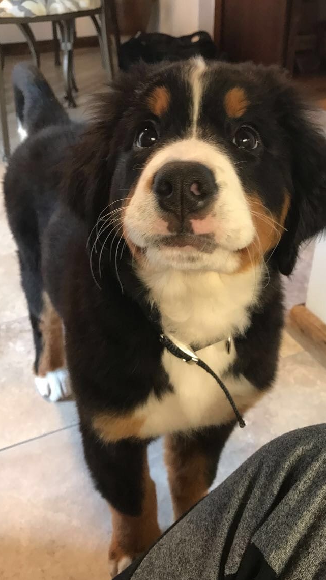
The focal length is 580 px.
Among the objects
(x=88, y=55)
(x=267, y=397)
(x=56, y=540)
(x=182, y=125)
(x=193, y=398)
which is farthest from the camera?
(x=88, y=55)

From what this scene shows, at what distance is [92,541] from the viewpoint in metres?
1.42

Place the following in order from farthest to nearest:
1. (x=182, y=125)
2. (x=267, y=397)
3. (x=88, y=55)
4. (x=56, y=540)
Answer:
(x=88, y=55), (x=267, y=397), (x=56, y=540), (x=182, y=125)

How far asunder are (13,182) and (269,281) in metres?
0.84

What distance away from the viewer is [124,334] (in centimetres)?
113

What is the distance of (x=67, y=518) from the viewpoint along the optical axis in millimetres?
1461

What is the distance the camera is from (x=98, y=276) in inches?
45.1

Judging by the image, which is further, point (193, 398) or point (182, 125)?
point (193, 398)

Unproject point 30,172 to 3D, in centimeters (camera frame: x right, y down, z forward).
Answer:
(-36, -32, 154)

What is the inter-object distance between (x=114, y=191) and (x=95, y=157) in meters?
0.10

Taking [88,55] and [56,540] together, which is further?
[88,55]

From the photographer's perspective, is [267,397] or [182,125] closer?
[182,125]

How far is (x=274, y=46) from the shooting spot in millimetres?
3641

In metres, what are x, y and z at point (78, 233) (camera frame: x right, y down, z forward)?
(-0.19, -0.13, 1.31)

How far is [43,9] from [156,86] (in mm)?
2458

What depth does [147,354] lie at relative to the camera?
3.71 ft

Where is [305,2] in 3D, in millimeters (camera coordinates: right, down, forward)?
(1153, -2329, 4632)

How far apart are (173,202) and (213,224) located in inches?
2.7

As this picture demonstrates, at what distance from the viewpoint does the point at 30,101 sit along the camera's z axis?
173cm

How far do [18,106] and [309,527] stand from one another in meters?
1.62

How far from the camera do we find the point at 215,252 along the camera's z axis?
2.98 feet

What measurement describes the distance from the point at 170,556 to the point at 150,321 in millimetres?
422

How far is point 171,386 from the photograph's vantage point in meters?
1.16
